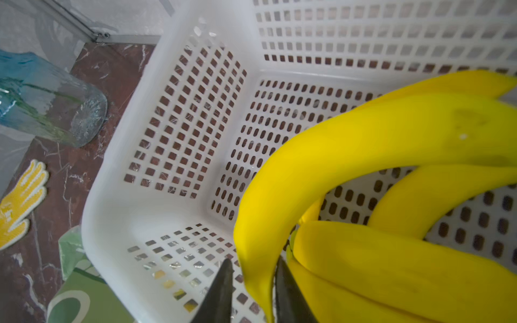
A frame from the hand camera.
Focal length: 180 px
can u tell if the yellow banana at (424, 209) is left or right of gripper
right
How far forward along the gripper's axis does the basket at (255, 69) sit relative to the gripper's fingertips? Use m. No need to be exact. Just the number.
0.20
Along the gripper's forward direction, how far do the fingertips have left to the yellow banana at (424, 209)? Use m. No need to be exact. Just the number.
0.04
Alignment to the basket, two components please: lateral and vertical. Use m. No need to be exact. Just the number. Use signs: + is right and down.
[0.00, -0.08]
